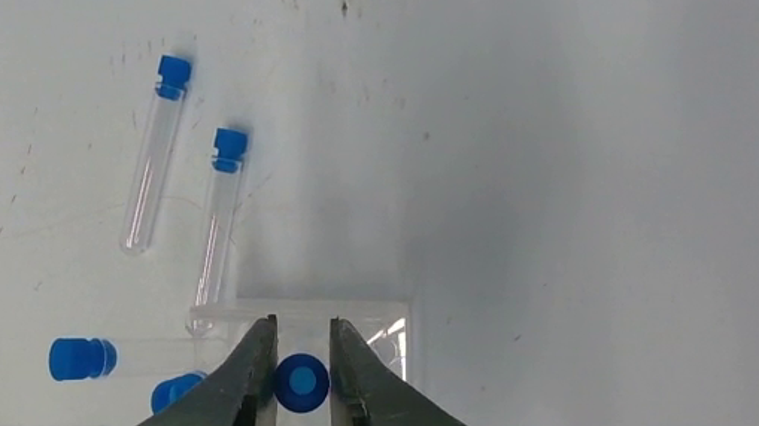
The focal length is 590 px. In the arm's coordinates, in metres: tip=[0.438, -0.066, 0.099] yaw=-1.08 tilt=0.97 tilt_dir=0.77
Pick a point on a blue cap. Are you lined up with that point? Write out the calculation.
Blue cap: at (78, 358)
Going straight down, the gripper lands at: (380, 314)
Error right in the picture ≈ -0.069 m
Error up in the picture ≈ -0.010 m
Picture right, in the arm's axes = (cos(yaw), sin(yaw)) = (cos(-1.08), sin(-1.08)) = (0.471, -0.882)
Picture up, in the arm's axes = (-sin(yaw), cos(yaw)) = (0.882, 0.471)
Move = error right × picture right + error up × picture up = -0.069 × (0.471, -0.882) + (-0.010) × (0.882, 0.471) = (-0.041, 0.056) m
New position = tip + move = (0.438, -0.066) + (-0.041, 0.056) = (0.397, -0.010) m
Distance to move = √((-0.041)² + 0.056²) = 0.069 m
Lined up (within 0.02 m)? 0.069 ≥ 0.02, so no
